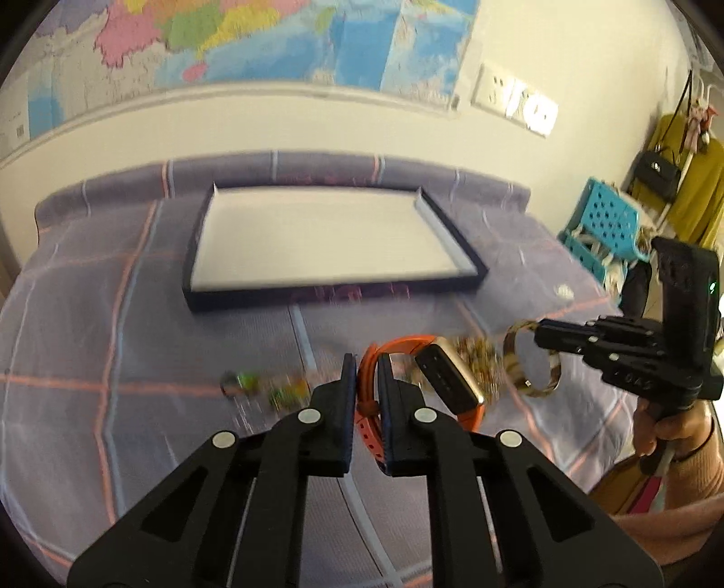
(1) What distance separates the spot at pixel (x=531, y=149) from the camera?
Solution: It's about 19.6 inches away.
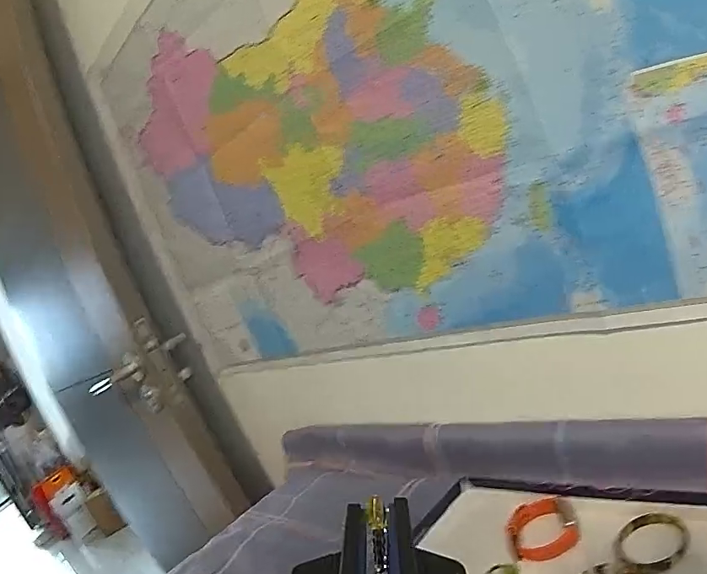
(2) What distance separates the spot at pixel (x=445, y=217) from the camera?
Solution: It's about 19.8 inches away.
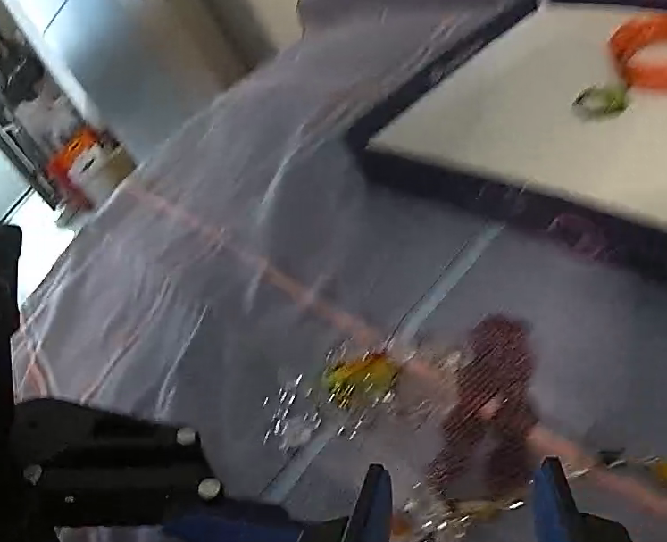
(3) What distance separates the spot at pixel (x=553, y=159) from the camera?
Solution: It's about 9.1 inches away.
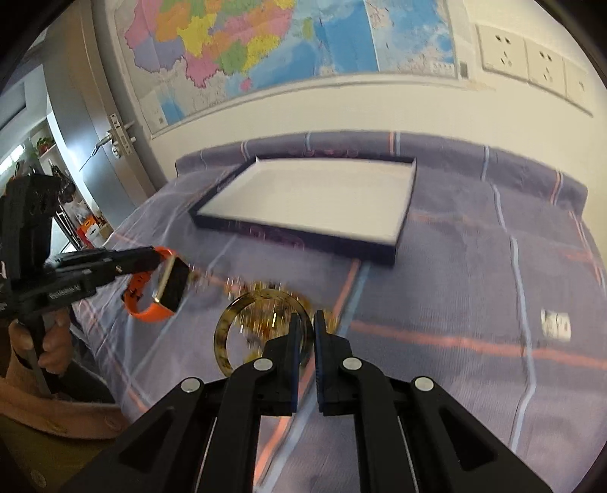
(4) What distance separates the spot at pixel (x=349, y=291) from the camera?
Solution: It's about 7.8 inches away.
